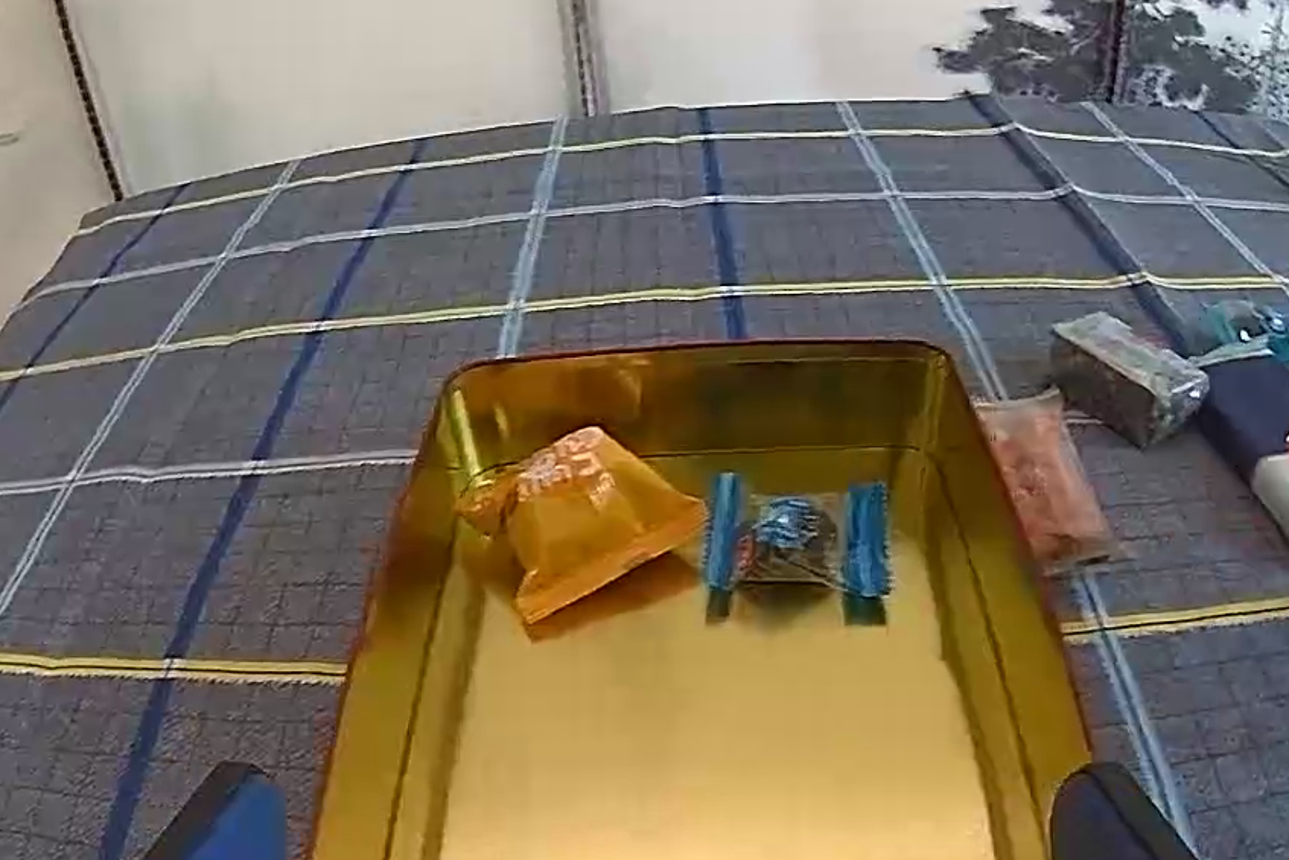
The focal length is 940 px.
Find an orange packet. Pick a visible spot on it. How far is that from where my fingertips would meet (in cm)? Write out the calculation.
Where the fingertips would meet: pixel (669, 748), depth: about 13.1 cm
Orange packet: pixel (580, 509), depth: about 29.5 cm
Forward = object depth - fingertip depth = 29.5 - 13.1 = 16.4 cm
Right of the fingertips: about -2.8 cm
Down from the fingertips: about -3.3 cm
Straight-line distance = sqrt(forward^2 + right^2 + down^2) = sqrt(16.4^2 + (-2.8)^2 + (-3.3)^2) = 17.0 cm
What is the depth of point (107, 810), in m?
0.248
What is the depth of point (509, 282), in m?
0.470
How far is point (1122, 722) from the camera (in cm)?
25.2
